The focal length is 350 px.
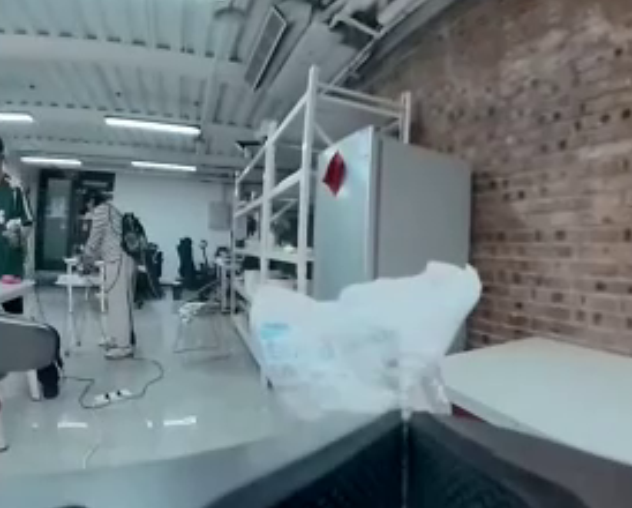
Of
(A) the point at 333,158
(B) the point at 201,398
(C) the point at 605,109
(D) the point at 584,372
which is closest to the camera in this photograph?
(D) the point at 584,372

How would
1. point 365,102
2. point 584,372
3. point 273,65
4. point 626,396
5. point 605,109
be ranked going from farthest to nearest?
point 273,65 > point 365,102 > point 605,109 > point 584,372 > point 626,396

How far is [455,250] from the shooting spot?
1401mm

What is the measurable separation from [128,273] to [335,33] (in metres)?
2.692

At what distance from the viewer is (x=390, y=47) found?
227.6 centimetres

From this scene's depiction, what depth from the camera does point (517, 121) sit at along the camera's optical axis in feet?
4.080

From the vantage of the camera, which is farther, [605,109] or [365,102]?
[365,102]

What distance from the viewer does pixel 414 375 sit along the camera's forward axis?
0.107 meters

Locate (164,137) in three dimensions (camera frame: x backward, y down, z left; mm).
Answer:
(-4646, -1538, 2096)

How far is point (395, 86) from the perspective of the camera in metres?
2.185

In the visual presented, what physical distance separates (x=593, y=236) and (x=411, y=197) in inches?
27.38

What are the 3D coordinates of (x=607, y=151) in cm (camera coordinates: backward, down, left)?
(-87.3, -35.6, -96.5)

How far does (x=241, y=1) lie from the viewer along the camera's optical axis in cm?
241.1

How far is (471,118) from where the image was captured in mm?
1513

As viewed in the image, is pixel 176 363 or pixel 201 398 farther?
pixel 176 363

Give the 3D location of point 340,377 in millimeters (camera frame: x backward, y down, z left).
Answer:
(-127, 46, -8)

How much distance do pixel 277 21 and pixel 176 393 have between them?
270.1cm

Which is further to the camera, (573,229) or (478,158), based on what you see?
(478,158)

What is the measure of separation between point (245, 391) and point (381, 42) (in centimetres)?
277.3

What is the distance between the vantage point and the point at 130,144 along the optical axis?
488.4 cm

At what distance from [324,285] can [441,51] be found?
1.479m

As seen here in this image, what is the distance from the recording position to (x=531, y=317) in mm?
1174

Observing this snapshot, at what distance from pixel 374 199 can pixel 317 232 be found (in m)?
0.469
